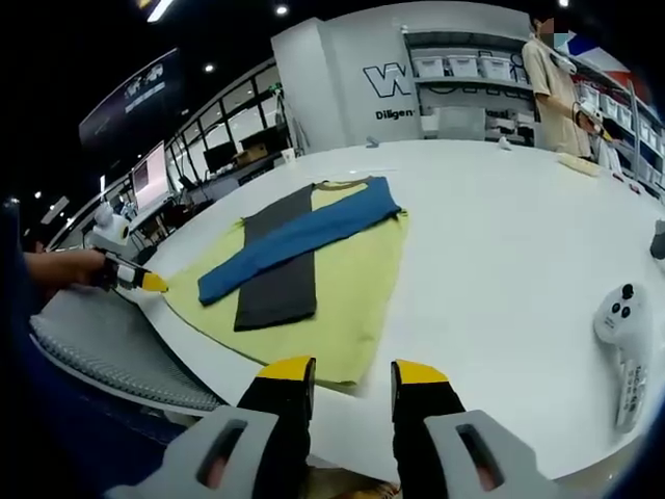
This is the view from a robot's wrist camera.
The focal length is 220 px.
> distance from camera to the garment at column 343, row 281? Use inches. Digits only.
8.7
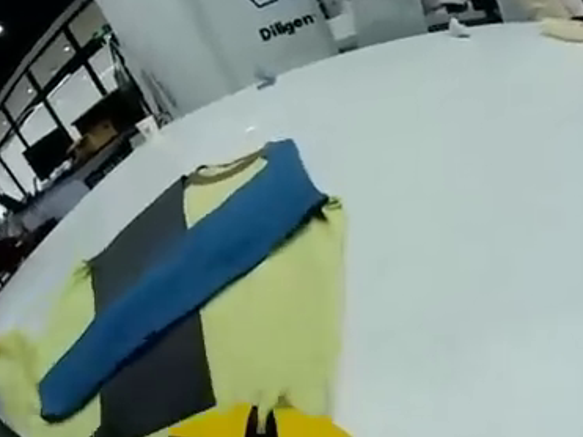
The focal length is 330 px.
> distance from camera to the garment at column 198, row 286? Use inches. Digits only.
10.0
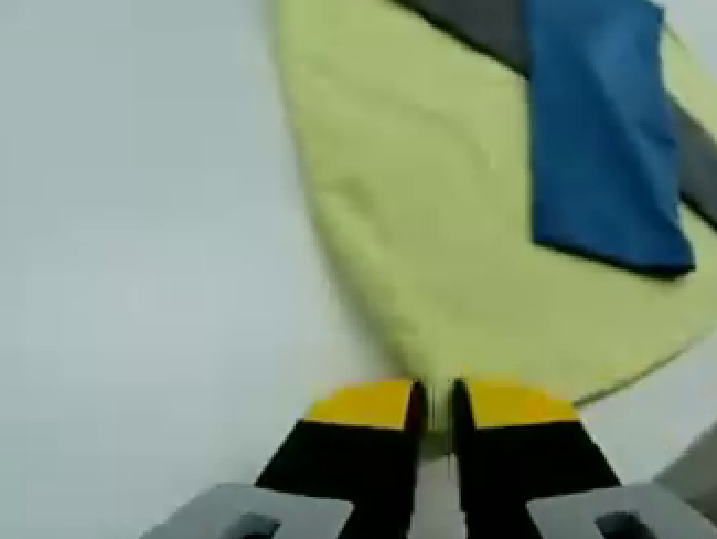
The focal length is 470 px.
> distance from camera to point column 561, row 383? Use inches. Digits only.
6.0
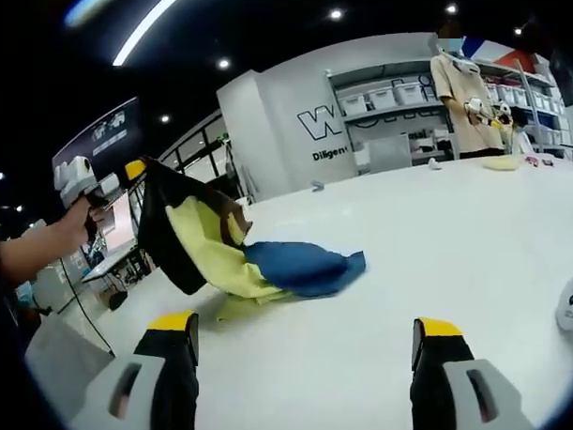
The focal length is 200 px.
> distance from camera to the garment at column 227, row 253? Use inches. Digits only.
10.7
